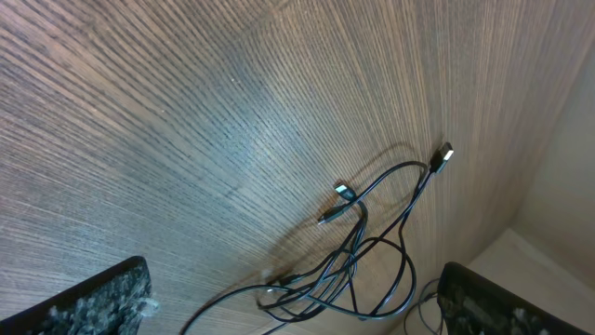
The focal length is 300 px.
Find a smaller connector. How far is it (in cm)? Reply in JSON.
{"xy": [442, 154], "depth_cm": 29.0}
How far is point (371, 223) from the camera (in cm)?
31.0
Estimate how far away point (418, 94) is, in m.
0.217
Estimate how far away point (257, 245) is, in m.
0.224
